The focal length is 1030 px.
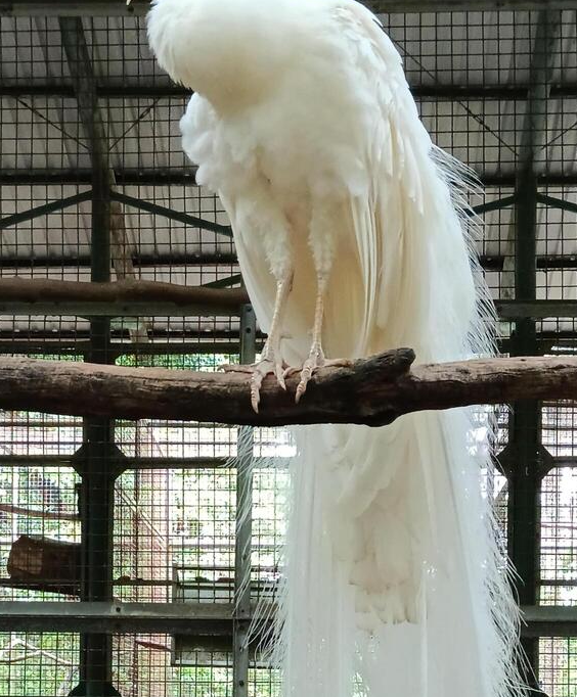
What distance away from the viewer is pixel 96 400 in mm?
2326

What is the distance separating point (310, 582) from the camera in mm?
3274

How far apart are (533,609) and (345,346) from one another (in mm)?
1768

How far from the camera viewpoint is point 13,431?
7.54 metres

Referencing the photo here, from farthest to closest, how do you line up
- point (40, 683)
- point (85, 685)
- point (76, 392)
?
point (40, 683)
point (85, 685)
point (76, 392)

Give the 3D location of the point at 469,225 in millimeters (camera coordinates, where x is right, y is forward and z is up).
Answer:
(656, 3744, 448)

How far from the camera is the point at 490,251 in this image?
725 cm

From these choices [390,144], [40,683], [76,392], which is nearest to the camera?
[76,392]

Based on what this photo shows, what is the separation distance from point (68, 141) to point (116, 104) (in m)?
0.46

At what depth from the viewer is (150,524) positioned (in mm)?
6820

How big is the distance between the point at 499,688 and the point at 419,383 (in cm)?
132

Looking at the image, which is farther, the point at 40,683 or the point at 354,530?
the point at 40,683

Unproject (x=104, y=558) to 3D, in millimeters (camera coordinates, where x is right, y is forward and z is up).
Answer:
(-1070, 6078, -1222)

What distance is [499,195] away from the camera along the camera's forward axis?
6981 millimetres

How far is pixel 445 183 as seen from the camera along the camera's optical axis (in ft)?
11.4

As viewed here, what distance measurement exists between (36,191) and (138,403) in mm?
5170

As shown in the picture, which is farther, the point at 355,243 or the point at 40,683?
the point at 40,683

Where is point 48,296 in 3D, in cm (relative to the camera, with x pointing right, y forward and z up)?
(-105, 451, 23)

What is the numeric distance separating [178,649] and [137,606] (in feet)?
4.65

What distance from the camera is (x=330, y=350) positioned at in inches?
133

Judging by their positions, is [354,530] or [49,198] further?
[49,198]

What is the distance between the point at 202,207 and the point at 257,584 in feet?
11.0

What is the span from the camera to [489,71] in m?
6.65
